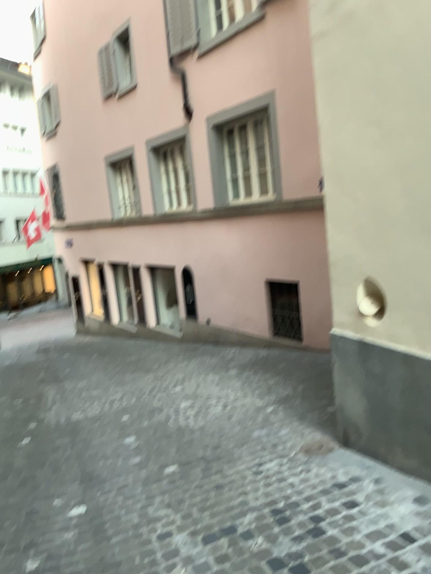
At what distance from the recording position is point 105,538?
288 cm

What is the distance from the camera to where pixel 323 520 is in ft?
8.70

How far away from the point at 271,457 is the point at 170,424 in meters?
1.40

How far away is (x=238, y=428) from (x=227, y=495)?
3.76 ft

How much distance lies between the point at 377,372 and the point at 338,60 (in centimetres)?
201

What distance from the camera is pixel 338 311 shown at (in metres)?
3.39

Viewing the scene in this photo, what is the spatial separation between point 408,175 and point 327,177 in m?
0.70

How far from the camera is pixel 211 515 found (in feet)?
9.57

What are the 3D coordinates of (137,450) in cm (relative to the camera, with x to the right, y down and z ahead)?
(-69, 144, 416)

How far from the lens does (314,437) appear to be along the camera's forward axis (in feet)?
12.4

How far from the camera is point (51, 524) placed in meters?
3.14

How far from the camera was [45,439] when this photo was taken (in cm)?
477

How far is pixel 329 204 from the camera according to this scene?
3305 millimetres

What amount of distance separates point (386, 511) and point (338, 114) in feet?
7.88

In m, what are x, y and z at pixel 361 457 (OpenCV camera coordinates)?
(1.01, 1.20, 3.34)

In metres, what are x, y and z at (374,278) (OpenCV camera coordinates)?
(1.02, -0.05, 3.07)

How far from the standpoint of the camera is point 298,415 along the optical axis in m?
4.32

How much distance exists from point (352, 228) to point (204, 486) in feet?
6.63

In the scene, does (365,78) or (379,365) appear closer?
(365,78)
